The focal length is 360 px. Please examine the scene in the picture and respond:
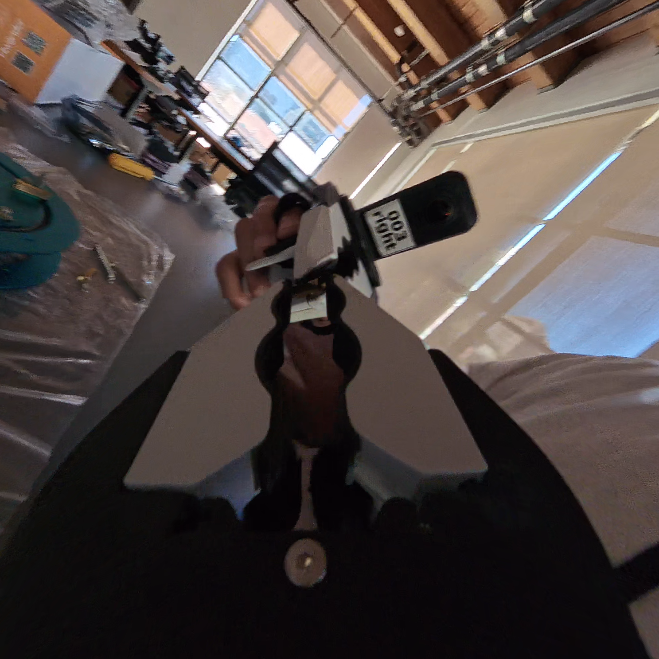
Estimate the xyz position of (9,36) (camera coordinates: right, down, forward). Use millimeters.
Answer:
(-328, -302, 337)

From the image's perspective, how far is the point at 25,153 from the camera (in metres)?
0.29

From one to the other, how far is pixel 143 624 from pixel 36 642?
12mm

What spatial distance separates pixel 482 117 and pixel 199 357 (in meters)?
5.33

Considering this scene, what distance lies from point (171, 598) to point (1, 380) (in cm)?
15.0

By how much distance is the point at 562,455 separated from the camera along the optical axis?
280mm

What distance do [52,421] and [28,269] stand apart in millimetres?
102

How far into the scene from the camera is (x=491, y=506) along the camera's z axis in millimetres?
63

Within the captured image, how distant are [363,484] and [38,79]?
1.735ft

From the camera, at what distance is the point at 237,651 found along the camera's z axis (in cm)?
4.3

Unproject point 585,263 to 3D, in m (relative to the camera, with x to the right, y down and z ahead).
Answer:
(1.356, -0.363, 1.946)

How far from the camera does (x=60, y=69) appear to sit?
37.9 centimetres

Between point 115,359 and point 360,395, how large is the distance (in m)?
0.17

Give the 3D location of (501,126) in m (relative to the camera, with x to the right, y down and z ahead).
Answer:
(1.767, -2.113, 3.683)

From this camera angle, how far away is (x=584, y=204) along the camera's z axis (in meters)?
2.20

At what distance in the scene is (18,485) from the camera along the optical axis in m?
0.12

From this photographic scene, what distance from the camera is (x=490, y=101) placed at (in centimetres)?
431.3

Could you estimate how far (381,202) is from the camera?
27.2 cm
